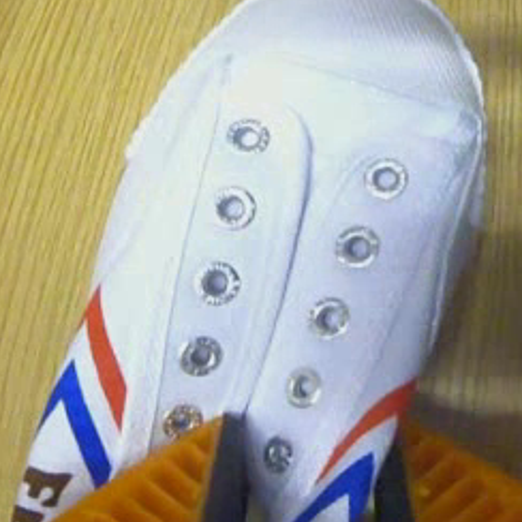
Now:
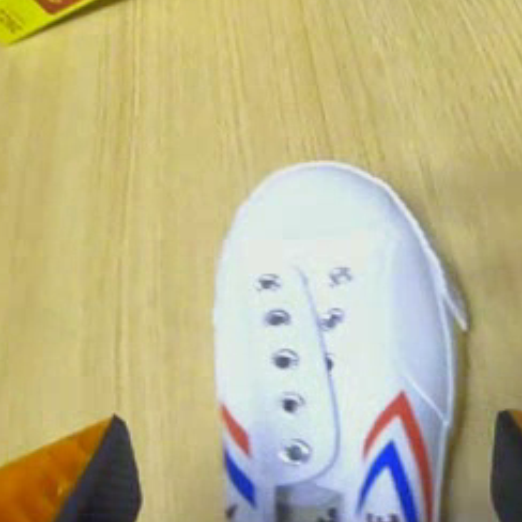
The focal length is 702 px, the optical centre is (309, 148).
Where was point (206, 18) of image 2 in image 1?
out of view
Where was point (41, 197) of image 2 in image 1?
out of view
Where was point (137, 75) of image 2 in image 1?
out of view
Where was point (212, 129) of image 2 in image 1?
out of view
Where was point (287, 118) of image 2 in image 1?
out of view
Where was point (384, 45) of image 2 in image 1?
out of view
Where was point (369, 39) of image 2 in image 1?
out of view
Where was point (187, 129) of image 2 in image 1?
out of view
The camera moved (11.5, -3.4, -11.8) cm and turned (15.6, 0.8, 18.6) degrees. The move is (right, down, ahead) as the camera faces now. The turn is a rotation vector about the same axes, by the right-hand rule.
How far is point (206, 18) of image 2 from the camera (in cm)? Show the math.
Same point in image 1: out of view, so can't triangulate
Depth: about 41.6 cm
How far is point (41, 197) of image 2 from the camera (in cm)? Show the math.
Same point in image 1: out of view, so can't triangulate
Depth: about 36.0 cm
